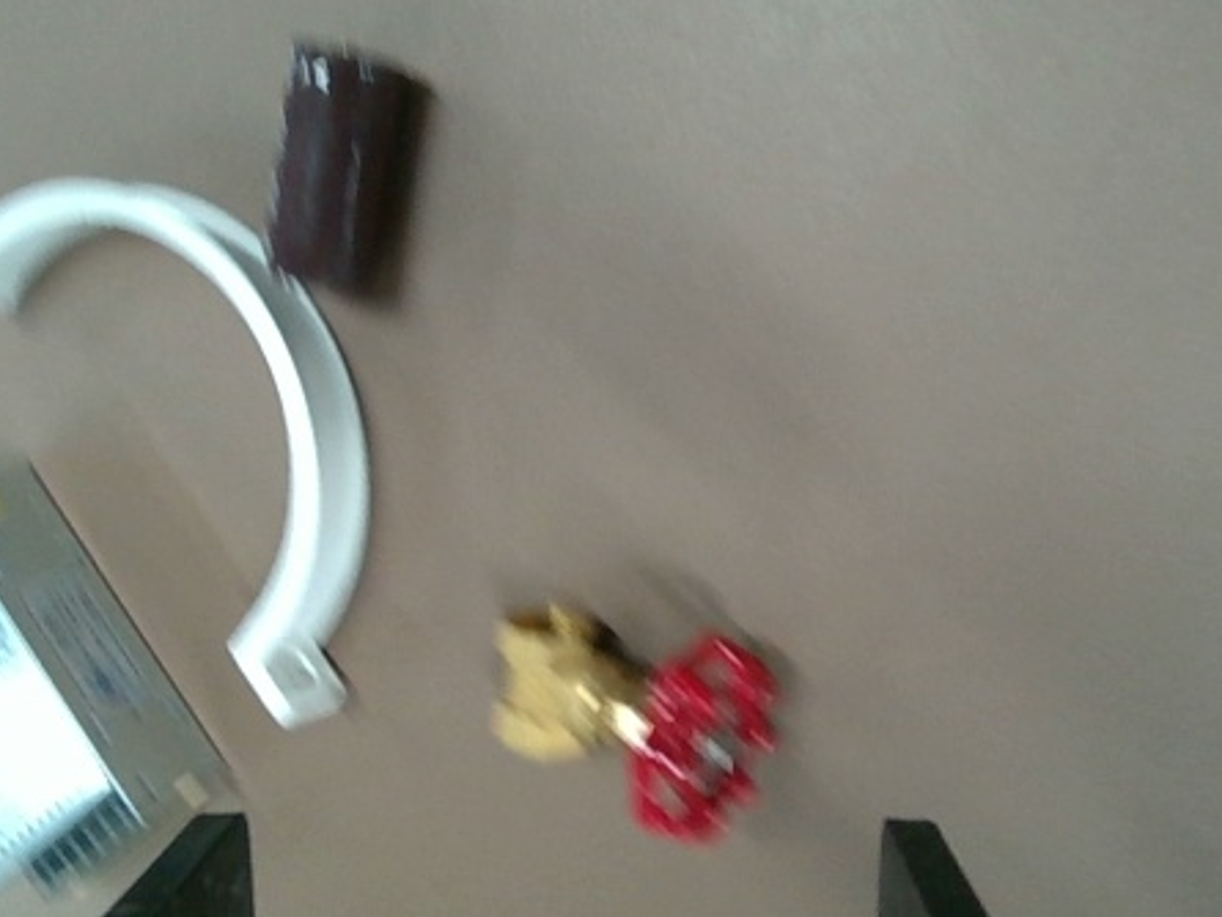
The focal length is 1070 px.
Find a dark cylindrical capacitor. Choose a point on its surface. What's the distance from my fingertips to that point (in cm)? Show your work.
Where the fingertips would meet: pixel (565, 875), depth ~ 16.4 cm
Dark cylindrical capacitor: pixel (347, 168), depth ~ 27.6 cm
Forward = object depth - fingertip depth = 27.6 - 16.4 = 11.2 cm
Right of the fingertips ~ -6.4 cm
Down from the fingertips ~ -14.1 cm
Straight-line distance = sqrt(forward**2 + right**2 + down**2) = sqrt(11.2**2 + (-6.4)**2 + (-14.1)**2) = 19.1 cm
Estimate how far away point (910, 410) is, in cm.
25.6
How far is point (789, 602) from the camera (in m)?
0.275
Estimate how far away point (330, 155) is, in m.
0.274
